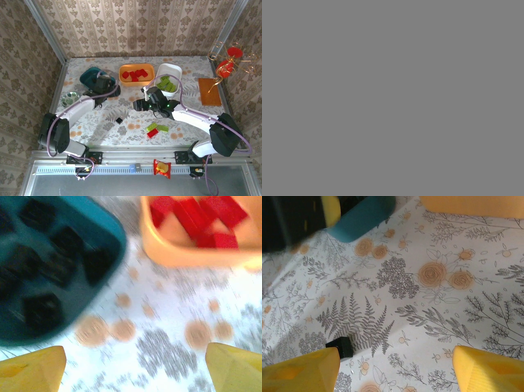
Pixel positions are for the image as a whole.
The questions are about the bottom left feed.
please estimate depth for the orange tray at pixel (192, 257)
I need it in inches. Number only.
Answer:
7.7
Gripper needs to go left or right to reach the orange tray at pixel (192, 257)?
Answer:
right
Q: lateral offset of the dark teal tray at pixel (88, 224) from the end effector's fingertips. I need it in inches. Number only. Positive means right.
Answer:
-2.3
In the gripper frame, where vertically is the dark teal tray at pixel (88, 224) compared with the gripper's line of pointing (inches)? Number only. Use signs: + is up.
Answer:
2.5
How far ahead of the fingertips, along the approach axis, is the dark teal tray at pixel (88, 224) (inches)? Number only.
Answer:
6.1
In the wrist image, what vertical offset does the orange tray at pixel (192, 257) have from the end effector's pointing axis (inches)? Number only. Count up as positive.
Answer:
1.1
